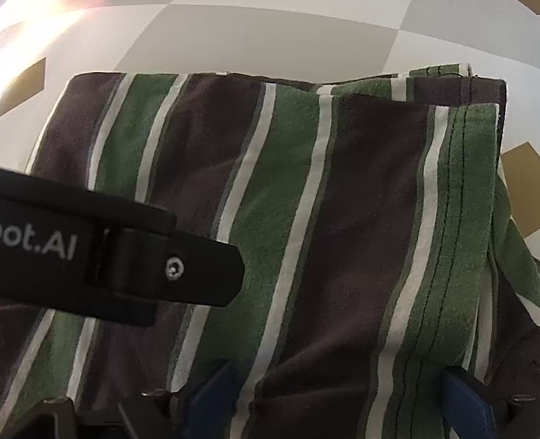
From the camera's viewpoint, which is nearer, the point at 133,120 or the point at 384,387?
the point at 384,387

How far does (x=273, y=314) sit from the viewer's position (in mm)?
160

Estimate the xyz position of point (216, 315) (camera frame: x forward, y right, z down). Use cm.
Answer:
(16.4, -2.0, 3.5)

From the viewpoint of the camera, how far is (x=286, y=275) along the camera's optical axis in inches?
6.50

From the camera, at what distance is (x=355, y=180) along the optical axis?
17.3cm

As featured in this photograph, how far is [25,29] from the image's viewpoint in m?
0.37

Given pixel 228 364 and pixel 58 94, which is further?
pixel 58 94

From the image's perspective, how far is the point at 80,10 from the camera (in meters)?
0.35

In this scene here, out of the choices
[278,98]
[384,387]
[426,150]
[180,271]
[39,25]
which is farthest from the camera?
[39,25]

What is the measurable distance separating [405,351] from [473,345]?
0.085ft

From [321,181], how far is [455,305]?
0.234ft

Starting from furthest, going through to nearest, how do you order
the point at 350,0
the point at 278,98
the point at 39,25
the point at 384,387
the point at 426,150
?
the point at 39,25
the point at 350,0
the point at 278,98
the point at 426,150
the point at 384,387

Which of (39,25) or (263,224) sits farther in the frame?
(39,25)

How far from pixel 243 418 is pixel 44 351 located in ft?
0.33

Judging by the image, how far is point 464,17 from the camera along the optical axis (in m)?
0.26

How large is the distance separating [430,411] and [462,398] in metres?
0.04

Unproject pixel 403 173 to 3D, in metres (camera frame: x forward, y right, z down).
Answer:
(0.167, 0.051, -0.018)

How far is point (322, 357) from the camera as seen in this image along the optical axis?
0.479ft

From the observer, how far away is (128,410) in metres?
0.09

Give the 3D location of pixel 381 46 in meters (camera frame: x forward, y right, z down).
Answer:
(0.251, 0.064, -0.106)

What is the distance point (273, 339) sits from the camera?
156 mm

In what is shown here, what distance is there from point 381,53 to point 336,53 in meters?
0.03
